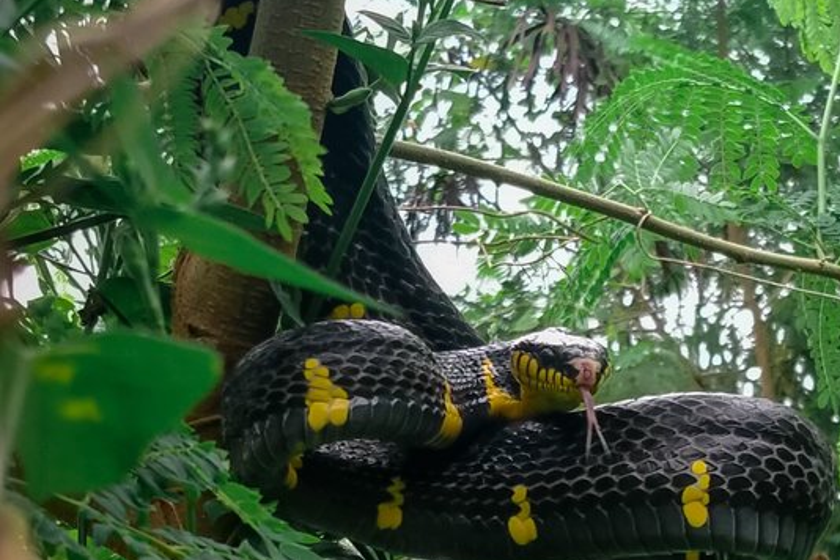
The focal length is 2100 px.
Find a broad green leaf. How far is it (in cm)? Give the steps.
Location: (241, 250)
Edge pixels: (140, 211), (364, 299)
Size in the image = √((364 − 140)² + (299 − 211)²) = 241 px
True size ≈ 7.0 cm
Depth = focal length × true size / size in the image = 2100 × 7.0 / 241 = 61.0 cm
